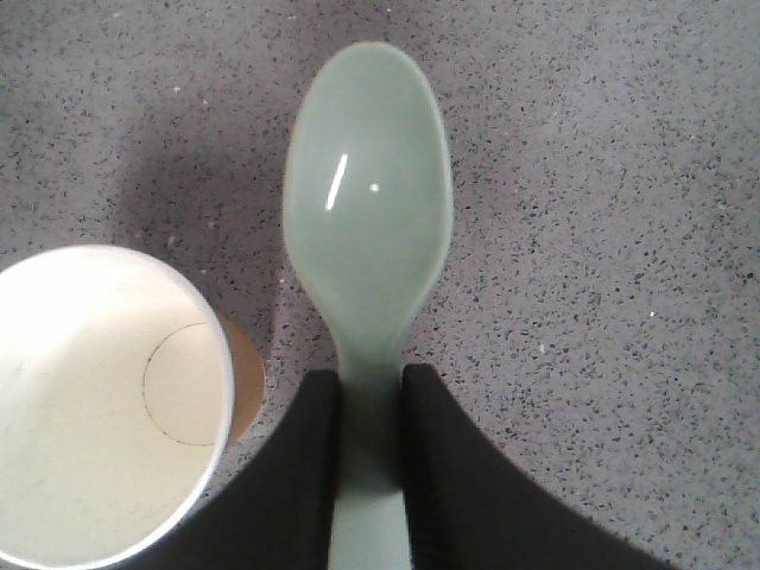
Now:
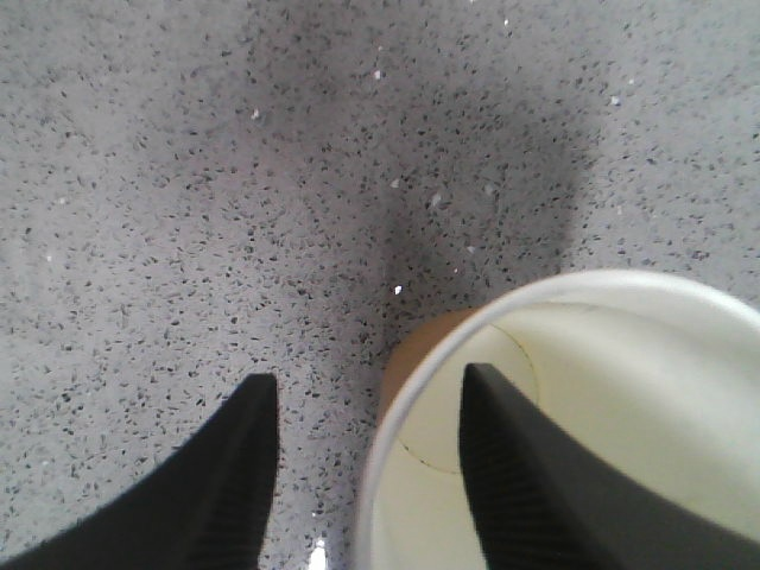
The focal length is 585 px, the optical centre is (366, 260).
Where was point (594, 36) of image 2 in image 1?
[268, 99]
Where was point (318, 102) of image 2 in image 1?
[72, 187]
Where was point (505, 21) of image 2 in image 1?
[201, 103]
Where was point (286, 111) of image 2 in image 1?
[49, 197]
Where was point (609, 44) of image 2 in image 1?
[281, 103]
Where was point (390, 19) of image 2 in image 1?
[117, 118]
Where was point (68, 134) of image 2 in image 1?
out of view
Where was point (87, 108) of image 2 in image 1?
out of view
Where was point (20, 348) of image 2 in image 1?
out of view
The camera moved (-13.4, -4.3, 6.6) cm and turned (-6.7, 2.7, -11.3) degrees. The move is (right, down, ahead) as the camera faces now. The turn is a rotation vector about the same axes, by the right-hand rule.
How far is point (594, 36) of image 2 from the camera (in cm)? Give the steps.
Match in image 1: (268, 99)
Lens distortion: small
Without the rotation = (268, 99) rotated by (6.7, -2.7, 11.3) degrees = (277, 1)
Parallax in x = 277 − 594 = -317 px
Pixels from centre = 277 − 366 = -89 px
Depth = (focal length × move right − pixels from centre × move ahead) ÷ parallax = (585 × (-13.4) − (-89) × 6.6) ÷ (-317) = (-7839 − (-587.4)) ÷ (-317) = -7251.6 ÷ (-317) = 22.9 cm
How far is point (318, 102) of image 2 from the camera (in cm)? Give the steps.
Match in image 1: (72, 187)
Lens distortion: small
Without the rotation = (72, 187) rotated by (6.7, -2.7, 11.3) degrees = (56, 51)
Parallax in x = 56 − 318 = -262 px
Pixels from centre = 56 − 366 = -310 px
Depth = (focal length × move right − pixels from centre × move ahead) ÷ parallax = (585 × (-13.4) − (-310) × 6.6) ÷ (-262) = (-7839 − (-2046)) ÷ (-262) = -5793 ÷ (-262) = 22.1 cm
